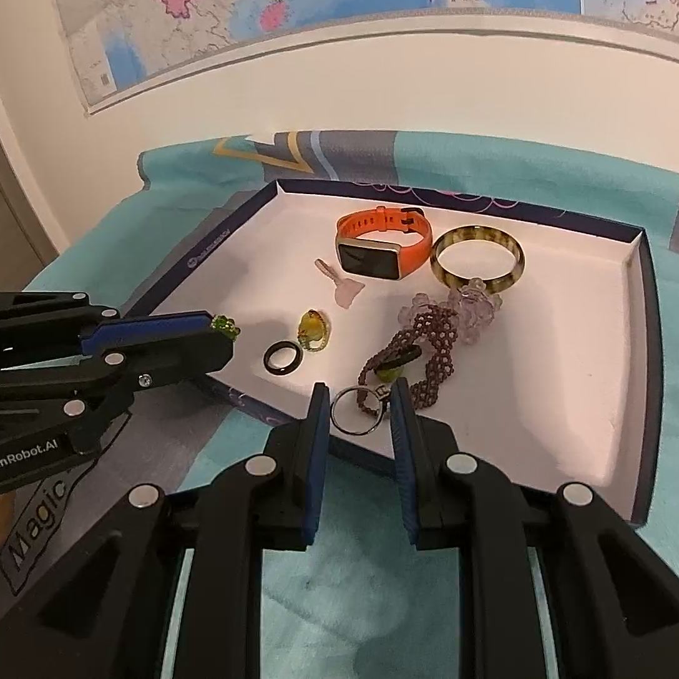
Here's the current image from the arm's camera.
Estimate the orange watch's real width, not how big it looks in the image.
Options: 37 mm | 61 mm | 23 mm

61 mm

I'm trying to figure out if the map or the green charm at (224, 325) is closer to the camera. Which?
Options: the green charm | the map

the green charm

How far apart are the map at (148, 15) and the orange watch at (363, 258) in real space, point to point?
Options: 268 mm | 453 mm

453 mm

Estimate how far from the lens the orange watch is.
Options: 242 mm | 426 mm

242 mm

